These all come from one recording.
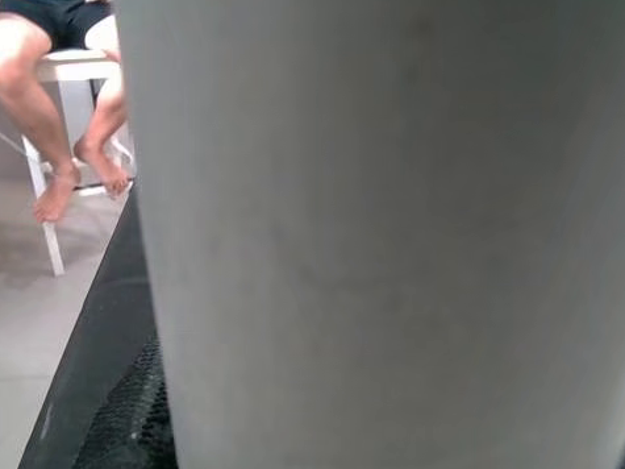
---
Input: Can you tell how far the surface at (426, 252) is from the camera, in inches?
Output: 1.8
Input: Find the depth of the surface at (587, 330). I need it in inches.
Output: 2.1
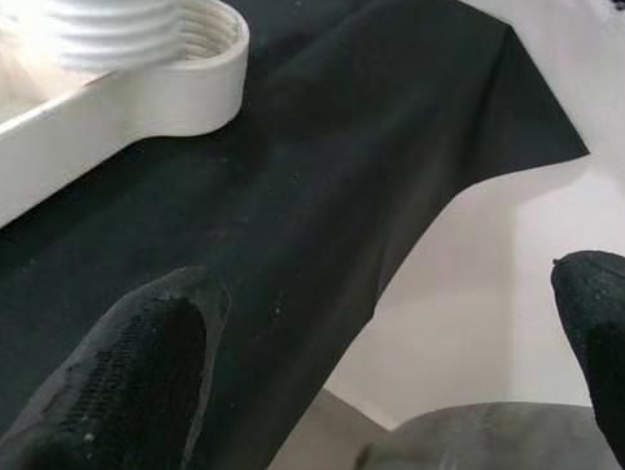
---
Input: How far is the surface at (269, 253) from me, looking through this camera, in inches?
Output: 9.5
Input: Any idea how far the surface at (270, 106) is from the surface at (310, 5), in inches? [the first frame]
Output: 0.3
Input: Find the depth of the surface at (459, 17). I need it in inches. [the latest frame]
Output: 16.5
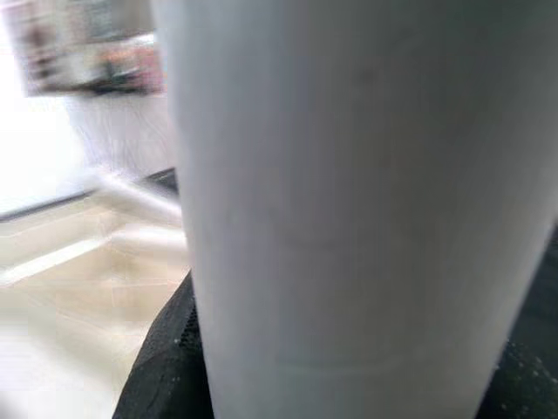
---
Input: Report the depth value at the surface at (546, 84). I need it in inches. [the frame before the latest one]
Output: 15.5
